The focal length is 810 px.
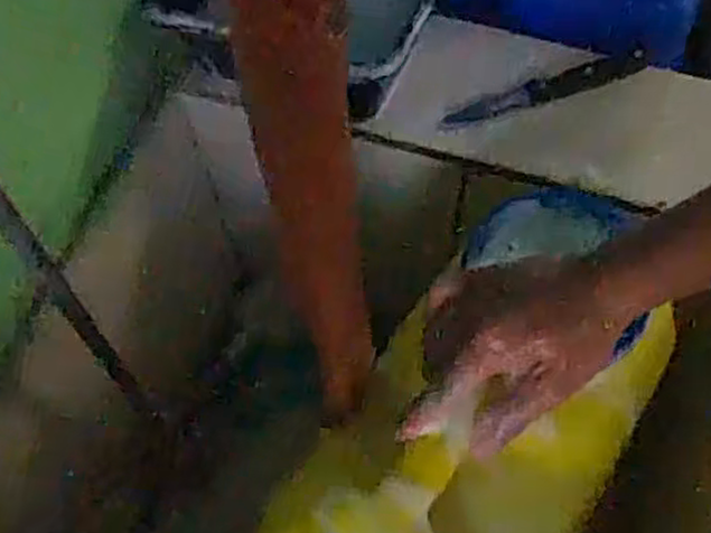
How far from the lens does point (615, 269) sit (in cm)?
46.6

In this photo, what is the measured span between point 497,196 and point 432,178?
0.171 feet

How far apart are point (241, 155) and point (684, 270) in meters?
0.328

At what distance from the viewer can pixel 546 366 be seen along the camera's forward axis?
0.450 metres

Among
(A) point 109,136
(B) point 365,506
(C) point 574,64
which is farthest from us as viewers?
(C) point 574,64

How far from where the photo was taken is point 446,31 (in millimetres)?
665

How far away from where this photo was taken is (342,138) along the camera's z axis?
628mm

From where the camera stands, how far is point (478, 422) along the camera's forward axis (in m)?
0.461

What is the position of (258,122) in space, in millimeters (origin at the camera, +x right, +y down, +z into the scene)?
(-73, -108, 612)

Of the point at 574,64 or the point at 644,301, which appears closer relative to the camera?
the point at 644,301

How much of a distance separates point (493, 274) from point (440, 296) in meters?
0.035

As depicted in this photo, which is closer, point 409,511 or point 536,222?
point 409,511

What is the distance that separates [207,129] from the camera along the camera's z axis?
60.6 cm

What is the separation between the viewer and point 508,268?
495mm

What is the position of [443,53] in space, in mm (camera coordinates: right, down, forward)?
(72, -173, 654)

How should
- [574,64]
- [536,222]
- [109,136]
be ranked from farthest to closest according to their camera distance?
[574,64] → [109,136] → [536,222]

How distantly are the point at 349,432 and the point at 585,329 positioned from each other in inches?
6.27

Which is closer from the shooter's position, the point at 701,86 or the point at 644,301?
the point at 644,301

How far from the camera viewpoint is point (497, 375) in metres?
0.461

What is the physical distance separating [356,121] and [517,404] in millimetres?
268

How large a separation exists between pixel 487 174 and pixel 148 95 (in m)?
0.259

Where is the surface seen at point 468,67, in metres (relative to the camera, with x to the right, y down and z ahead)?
(0.092, -0.161, 0.657)

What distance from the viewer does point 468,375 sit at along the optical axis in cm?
46.4
